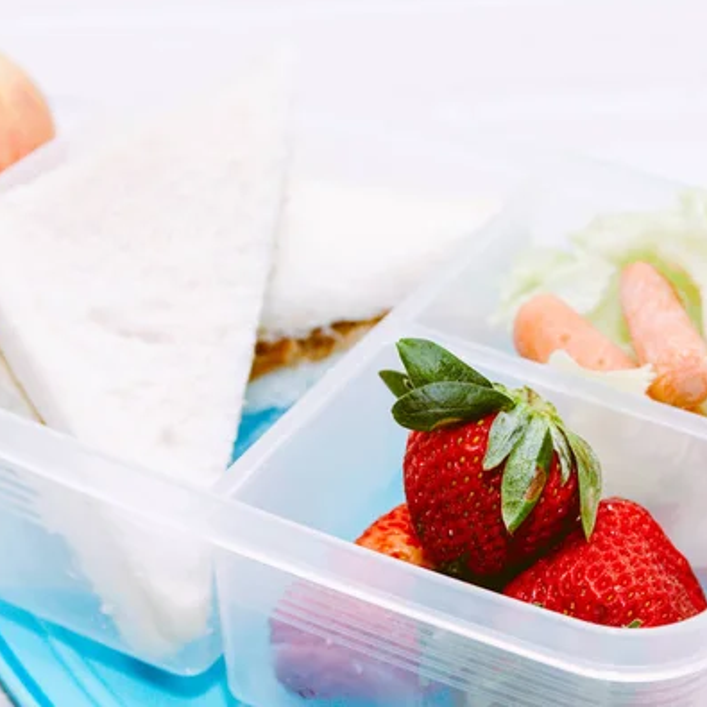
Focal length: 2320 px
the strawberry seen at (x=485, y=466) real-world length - 2.1 inches
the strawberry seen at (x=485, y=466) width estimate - 1.5 inches
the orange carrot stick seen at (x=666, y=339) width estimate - 0.6 inches
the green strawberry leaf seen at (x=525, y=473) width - 0.4 inches
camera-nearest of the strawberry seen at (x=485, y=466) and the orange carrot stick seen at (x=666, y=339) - The strawberry
